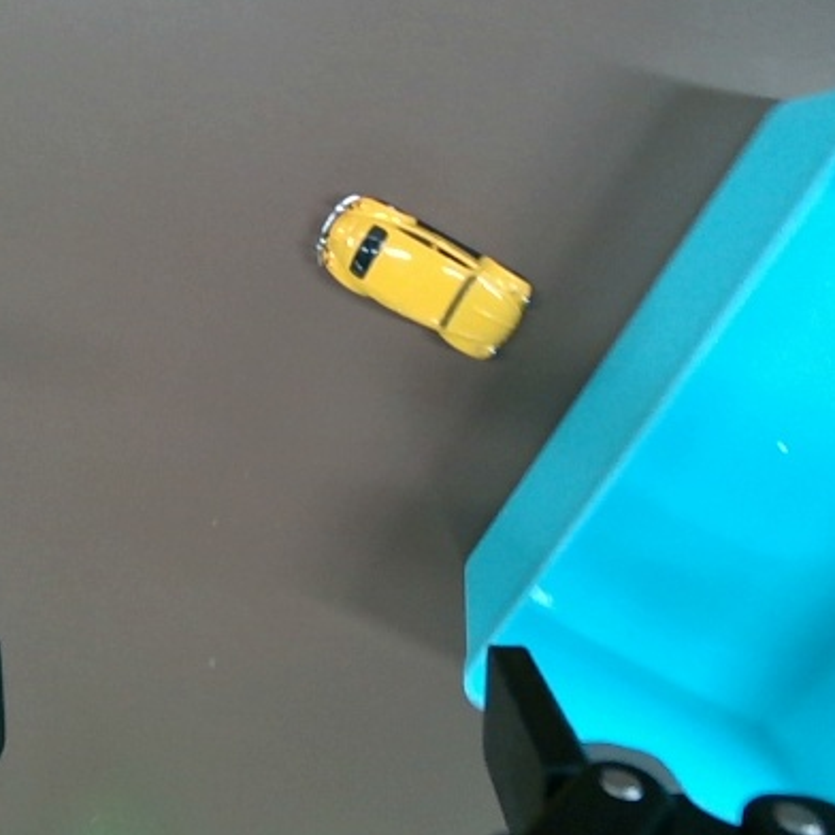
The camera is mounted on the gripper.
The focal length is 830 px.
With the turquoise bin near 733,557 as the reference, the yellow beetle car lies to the left in the picture.
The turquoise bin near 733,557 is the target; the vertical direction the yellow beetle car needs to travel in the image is down.
